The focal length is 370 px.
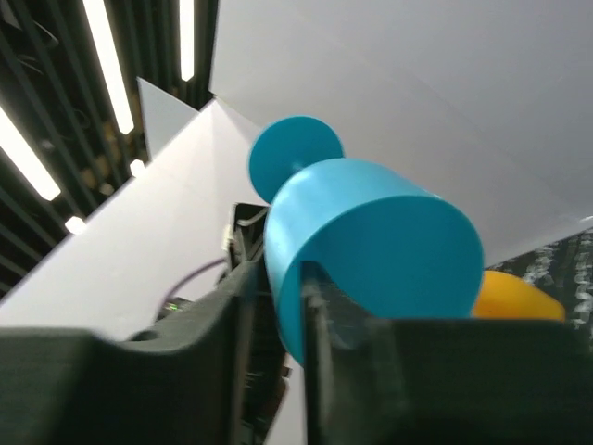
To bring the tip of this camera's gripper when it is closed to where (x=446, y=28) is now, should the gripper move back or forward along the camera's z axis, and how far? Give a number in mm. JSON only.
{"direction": "forward", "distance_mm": 496}

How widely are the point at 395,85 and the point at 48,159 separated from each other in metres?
2.426

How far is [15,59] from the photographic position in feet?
5.918

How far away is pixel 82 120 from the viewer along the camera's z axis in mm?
2464

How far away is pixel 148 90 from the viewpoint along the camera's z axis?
1.214m

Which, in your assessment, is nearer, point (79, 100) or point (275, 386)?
point (275, 386)

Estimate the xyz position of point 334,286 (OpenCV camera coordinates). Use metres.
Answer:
(0.011, 0.018, 0.110)

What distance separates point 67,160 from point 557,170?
2.760 metres

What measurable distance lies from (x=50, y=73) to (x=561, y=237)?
96.85 inches

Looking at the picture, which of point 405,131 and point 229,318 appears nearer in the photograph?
point 229,318

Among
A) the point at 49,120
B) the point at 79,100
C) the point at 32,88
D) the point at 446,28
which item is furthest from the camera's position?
the point at 79,100

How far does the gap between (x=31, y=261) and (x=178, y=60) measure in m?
1.986

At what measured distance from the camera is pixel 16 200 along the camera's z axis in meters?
2.333

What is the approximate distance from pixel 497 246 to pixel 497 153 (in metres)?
0.304

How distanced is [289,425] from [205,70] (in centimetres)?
333.9

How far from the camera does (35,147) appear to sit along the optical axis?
2.213m

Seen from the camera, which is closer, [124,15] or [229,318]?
[229,318]

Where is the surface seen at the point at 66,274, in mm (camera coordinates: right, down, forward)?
(-534, 113, 835)

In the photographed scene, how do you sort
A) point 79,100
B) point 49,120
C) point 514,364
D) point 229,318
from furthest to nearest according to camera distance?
point 79,100 → point 49,120 → point 229,318 → point 514,364

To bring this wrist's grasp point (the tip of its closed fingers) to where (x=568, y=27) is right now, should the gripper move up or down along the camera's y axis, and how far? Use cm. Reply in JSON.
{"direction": "up", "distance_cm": 32.0}

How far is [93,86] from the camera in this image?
7.846 ft

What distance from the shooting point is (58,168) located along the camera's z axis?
2488 mm

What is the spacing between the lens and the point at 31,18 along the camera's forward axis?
1.773 meters

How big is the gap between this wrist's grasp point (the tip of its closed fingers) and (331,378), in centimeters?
8.6

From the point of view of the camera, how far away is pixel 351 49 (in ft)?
2.540

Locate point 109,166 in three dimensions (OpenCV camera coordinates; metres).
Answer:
(-1.546, -0.492, 2.987)

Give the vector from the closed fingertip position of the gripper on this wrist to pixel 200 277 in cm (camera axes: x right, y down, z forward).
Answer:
(-23.3, 11.2, 76.0)
